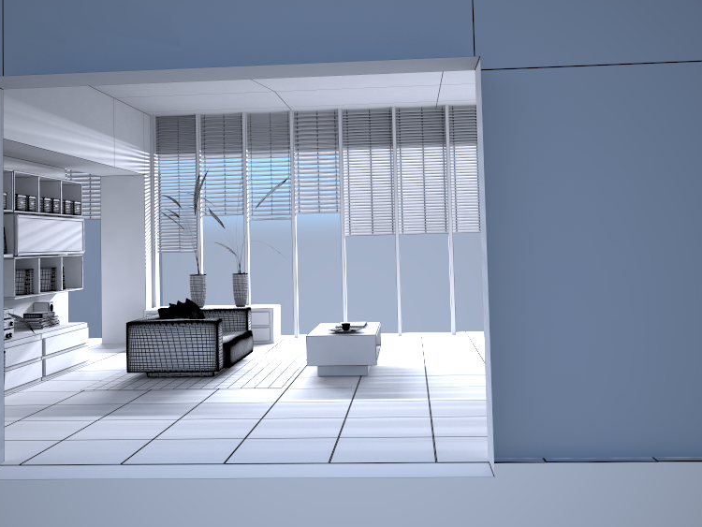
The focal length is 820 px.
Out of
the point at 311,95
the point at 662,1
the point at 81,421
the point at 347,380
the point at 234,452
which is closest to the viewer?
the point at 662,1

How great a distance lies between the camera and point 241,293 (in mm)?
10737

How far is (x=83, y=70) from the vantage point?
192 inches

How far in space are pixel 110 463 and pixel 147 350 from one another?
305 cm

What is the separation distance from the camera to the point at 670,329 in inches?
184

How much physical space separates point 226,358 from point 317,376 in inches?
36.4

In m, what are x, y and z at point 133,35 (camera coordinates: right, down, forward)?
(-1.31, -1.37, 4.86)

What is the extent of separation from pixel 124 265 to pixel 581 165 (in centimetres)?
763

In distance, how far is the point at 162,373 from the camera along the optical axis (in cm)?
797

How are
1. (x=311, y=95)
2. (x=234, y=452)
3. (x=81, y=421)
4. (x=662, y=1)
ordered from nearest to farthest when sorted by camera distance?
1. (x=662, y=1)
2. (x=234, y=452)
3. (x=81, y=421)
4. (x=311, y=95)

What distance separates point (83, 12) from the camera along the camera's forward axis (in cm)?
488

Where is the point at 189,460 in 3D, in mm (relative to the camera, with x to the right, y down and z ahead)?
(-940, 1140, 4903)

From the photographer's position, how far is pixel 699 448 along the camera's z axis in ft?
15.4

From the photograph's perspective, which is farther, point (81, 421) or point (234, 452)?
point (81, 421)

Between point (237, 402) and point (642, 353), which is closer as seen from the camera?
point (642, 353)

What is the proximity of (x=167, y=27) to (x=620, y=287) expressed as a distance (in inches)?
120

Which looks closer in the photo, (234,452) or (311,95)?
(234,452)

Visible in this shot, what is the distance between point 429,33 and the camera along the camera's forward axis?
4.73 meters

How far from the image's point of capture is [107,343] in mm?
10999

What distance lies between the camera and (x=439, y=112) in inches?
433

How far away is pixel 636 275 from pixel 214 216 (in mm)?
6712

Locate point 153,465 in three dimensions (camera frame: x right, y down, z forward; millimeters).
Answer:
(-1126, 1150, 4812)

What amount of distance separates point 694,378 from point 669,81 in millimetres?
1678
